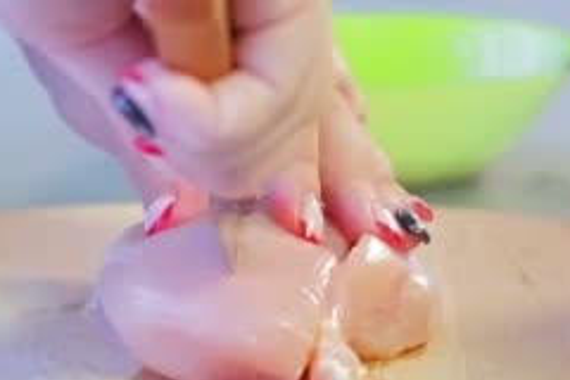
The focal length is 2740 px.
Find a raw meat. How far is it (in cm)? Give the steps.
Position in the image: (262, 305)
Endpoints: (100, 293), (433, 317)
Size in the image = sqrt((433 - 100)^2 + (317 - 293)^2) = 334 px
Real size ≈ 13.0 cm
Distance = focal length * real size / size in the image = 2740 * 13.0 / 334 = 106.6 cm
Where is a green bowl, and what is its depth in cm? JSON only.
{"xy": [452, 86], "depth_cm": 130.6}
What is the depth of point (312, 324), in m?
1.064
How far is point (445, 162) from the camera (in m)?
1.364
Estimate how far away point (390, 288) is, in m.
1.098
